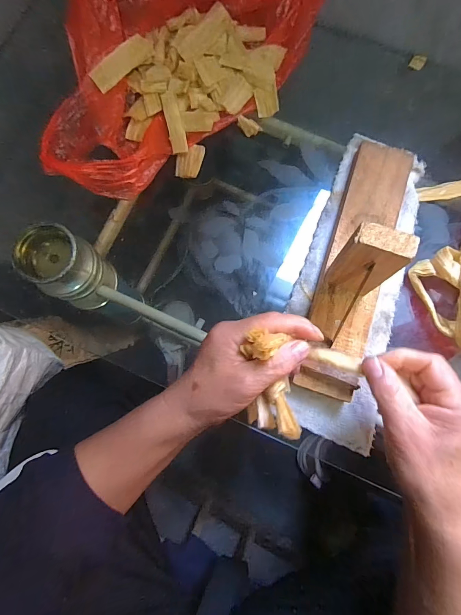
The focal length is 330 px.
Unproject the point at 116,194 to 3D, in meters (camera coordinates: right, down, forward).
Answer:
(-0.126, -0.125, 0.366)

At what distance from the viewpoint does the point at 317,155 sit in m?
0.389

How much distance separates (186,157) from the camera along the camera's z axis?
0.382 m

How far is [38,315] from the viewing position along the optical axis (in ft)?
1.768

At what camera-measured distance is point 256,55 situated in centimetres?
39.5

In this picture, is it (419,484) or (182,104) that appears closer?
(419,484)

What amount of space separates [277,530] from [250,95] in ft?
2.660

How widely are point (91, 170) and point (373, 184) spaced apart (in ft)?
0.973

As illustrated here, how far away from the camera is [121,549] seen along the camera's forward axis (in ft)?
1.231

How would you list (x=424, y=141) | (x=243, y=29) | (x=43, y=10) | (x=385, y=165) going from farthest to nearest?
(x=424, y=141) → (x=43, y=10) → (x=243, y=29) → (x=385, y=165)

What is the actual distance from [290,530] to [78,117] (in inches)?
33.16

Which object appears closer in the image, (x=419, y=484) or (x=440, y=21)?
(x=419, y=484)

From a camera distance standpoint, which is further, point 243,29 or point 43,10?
point 43,10

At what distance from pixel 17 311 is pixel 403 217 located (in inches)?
22.19

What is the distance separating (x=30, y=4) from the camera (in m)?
0.427

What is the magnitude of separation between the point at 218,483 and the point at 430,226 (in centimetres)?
66.6

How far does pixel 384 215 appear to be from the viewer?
350 mm

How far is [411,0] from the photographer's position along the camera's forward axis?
0.373m

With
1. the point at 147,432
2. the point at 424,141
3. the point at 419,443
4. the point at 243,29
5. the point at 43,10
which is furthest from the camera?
the point at 424,141

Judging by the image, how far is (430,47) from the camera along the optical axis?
1.329 feet

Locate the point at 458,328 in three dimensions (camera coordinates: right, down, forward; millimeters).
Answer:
(221, 20, 321)

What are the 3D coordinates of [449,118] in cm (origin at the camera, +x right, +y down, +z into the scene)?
(31.3, -27.1, 47.3)

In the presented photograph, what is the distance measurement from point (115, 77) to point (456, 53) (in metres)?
0.410
